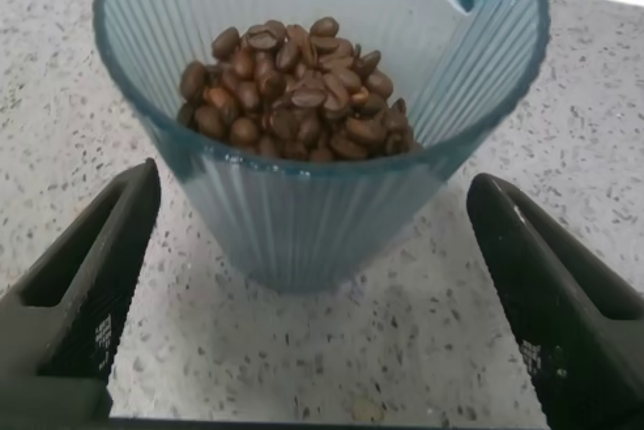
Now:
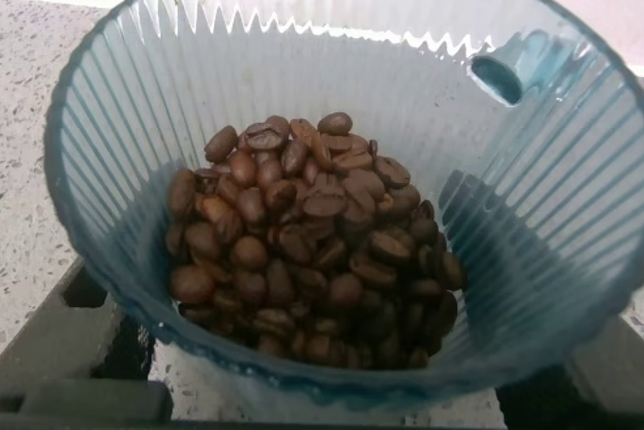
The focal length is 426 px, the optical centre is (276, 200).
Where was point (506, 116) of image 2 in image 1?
[461, 23]
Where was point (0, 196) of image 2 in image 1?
[21, 87]
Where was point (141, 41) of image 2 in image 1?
out of view
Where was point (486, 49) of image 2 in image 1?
out of view
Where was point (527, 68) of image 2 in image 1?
out of view
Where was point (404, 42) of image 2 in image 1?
out of view
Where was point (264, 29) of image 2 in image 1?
out of view
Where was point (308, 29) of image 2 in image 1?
out of view
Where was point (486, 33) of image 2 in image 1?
out of view
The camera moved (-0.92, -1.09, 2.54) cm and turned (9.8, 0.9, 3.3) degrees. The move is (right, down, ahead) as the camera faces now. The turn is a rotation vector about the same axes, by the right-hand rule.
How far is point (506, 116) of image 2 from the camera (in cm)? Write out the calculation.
Match in image 1: (461, 23)
Lens distortion: small
Without the rotation = (461, 23) rotated by (-9.8, -0.9, -3.3) degrees = (435, 95)
Disparity in x = 435 - 506 = -71 px
Pixels from centre = 435 - 276 = 159 px
Depth = (focal length * move right - pixels from centre * move ahead) / disparity = (426 * (-0.92) - 159 * 2.54) / (-71) = (-391.92 - 403.86) / (-71) = -795.78 / (-71) = 11.2 cm
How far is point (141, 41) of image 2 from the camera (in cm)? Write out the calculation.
Match in image 1: out of view, so can't triangulate
Estimated depth ≈ 10.4 cm
